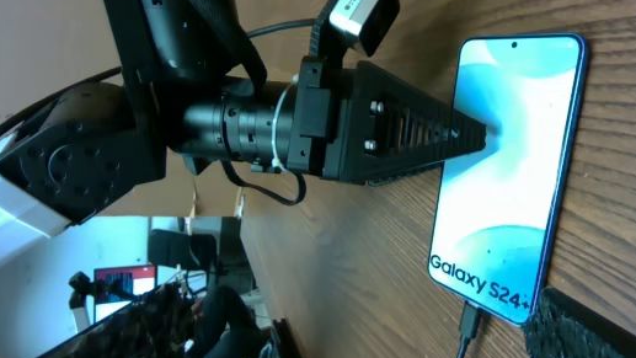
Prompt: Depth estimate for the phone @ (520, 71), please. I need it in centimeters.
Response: Approximately 22.6 cm.

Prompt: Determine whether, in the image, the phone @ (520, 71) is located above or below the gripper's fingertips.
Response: Above.

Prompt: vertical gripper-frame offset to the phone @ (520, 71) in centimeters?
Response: Up by 2.3 cm.

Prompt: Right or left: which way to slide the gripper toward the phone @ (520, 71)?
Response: Right.

